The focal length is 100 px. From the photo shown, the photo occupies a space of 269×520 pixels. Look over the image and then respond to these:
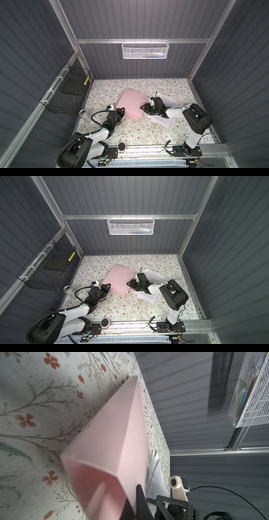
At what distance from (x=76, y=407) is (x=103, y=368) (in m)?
0.117

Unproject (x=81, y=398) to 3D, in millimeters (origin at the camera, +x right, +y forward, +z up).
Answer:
(-85, 154, 56)

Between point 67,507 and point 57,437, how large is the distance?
8.3 cm

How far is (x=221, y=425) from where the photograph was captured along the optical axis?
0.588m

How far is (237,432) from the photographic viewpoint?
1.929 ft

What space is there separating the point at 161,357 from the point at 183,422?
0.384m

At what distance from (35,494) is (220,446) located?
0.998 metres

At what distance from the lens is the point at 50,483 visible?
108 mm

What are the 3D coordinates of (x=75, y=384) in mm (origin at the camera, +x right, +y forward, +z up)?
(-91, 148, 74)

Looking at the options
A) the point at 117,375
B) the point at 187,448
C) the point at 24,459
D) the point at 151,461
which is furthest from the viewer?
the point at 187,448

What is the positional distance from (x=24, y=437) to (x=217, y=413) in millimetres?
735

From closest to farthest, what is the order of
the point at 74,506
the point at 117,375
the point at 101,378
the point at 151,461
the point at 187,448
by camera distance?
the point at 74,506 < the point at 101,378 < the point at 117,375 < the point at 151,461 < the point at 187,448

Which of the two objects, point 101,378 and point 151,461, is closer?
point 101,378

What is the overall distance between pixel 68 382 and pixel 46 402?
0.145 ft

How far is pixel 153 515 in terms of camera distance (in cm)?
34.5

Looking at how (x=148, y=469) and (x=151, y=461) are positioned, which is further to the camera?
(x=151, y=461)

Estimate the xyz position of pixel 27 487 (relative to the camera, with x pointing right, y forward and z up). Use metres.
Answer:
(-0.104, 0.093, -0.046)

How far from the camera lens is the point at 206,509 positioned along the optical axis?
2.000 feet

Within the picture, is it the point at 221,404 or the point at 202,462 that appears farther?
the point at 202,462

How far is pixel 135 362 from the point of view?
37.0 centimetres

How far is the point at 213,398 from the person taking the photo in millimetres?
476

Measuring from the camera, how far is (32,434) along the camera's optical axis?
0.100 meters

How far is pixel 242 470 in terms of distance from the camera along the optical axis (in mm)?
636
